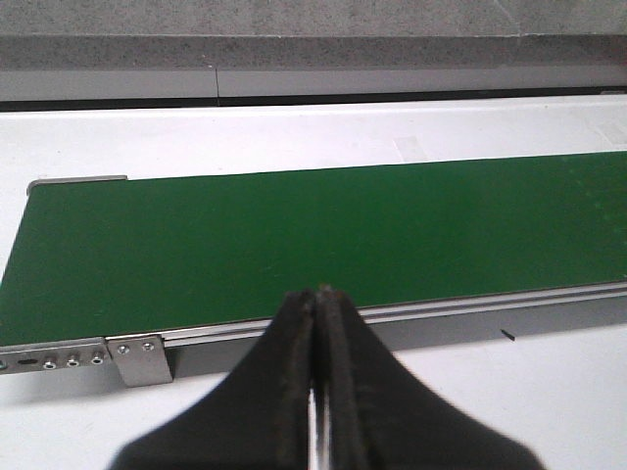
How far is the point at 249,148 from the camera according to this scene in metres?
0.558

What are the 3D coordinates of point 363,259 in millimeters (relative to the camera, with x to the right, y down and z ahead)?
(38, 36, 370)

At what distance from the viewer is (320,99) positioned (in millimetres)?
628

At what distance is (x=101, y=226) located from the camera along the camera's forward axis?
375mm

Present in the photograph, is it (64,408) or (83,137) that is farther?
(83,137)

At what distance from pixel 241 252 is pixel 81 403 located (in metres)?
0.156

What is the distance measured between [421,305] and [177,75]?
399 mm

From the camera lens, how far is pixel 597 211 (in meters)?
0.425

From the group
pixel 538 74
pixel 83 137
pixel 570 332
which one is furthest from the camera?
pixel 538 74

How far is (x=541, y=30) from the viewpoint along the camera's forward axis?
600mm

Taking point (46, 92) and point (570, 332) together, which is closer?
point (570, 332)

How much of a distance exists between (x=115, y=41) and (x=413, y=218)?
37.6cm

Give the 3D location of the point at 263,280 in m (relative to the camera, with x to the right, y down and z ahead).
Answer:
(-0.037, 0.049, 0.351)

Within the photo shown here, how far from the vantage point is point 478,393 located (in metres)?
0.377

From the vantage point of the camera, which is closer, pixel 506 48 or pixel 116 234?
pixel 116 234

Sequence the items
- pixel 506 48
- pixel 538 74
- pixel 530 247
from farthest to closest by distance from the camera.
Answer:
pixel 538 74 > pixel 506 48 > pixel 530 247

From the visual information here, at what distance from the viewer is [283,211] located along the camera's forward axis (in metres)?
0.401

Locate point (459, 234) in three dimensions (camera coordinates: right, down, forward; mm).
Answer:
(120, 17, 395)

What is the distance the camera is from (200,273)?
0.351 meters

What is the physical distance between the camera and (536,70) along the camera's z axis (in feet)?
2.129

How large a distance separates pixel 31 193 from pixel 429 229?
1.069 feet

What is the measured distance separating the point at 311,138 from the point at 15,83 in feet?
1.125

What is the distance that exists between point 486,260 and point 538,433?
13.1cm
